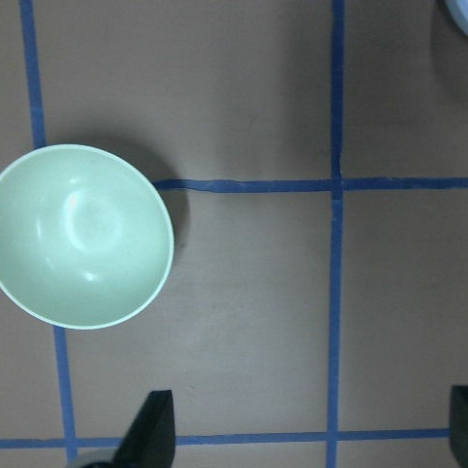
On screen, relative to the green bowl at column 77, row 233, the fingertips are lower.
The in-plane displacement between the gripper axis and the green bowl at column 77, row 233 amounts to 17.6 cm to the left and 3.5 cm up.
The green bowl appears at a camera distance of 37.2 cm.
